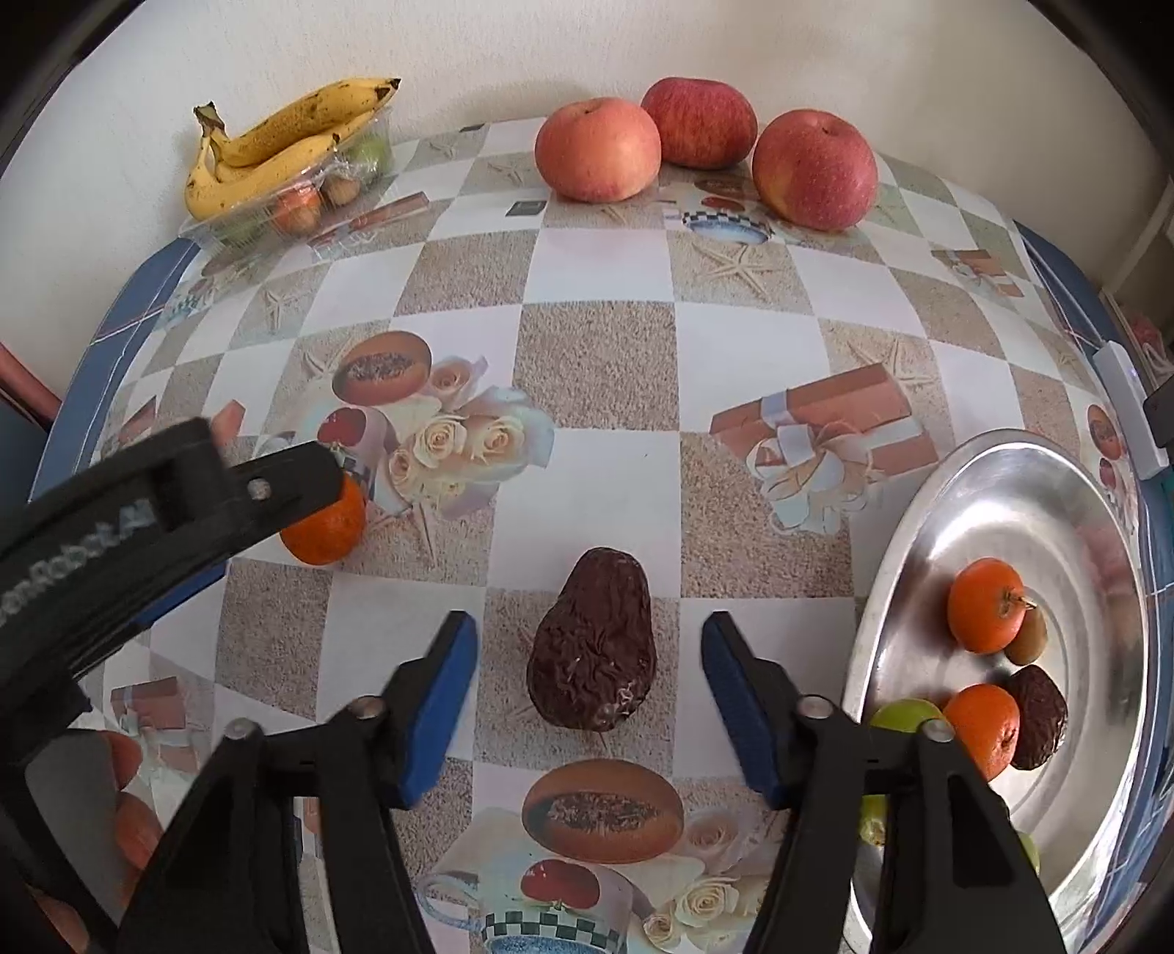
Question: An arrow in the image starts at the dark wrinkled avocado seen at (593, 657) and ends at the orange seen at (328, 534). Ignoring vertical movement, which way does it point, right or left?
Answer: Left.

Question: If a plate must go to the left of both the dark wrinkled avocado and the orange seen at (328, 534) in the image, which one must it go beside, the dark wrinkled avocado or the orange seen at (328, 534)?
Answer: The orange.

